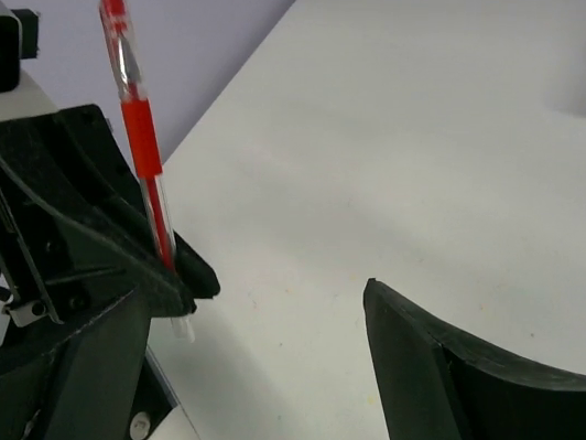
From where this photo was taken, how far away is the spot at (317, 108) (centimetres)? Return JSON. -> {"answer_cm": 55.7}
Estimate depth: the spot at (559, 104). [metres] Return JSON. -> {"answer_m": 0.378}
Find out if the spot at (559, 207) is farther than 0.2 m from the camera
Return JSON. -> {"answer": true}
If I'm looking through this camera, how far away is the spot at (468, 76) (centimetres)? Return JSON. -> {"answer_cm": 44.8}
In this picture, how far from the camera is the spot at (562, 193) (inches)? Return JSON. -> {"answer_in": 13.3}
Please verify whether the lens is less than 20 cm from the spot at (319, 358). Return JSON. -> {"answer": false}
